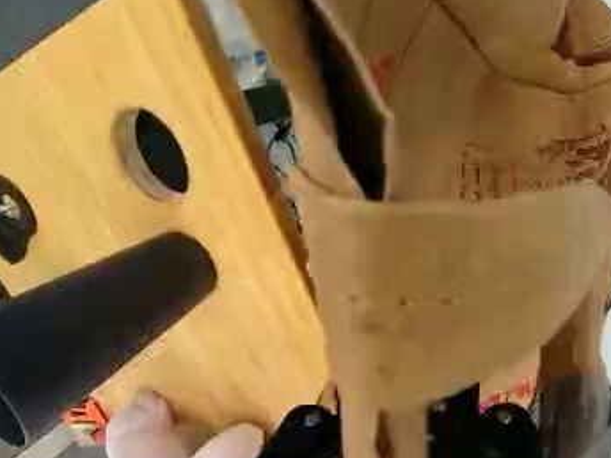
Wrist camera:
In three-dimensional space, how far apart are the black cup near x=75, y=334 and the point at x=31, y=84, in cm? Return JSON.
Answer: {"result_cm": 24.4}
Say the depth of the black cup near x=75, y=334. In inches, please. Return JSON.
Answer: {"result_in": 12.4}
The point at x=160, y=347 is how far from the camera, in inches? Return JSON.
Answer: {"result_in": 20.5}
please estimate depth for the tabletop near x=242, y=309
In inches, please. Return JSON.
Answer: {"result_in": 16.3}
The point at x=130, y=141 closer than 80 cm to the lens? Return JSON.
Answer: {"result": true}
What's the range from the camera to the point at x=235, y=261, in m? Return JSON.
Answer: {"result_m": 0.390}
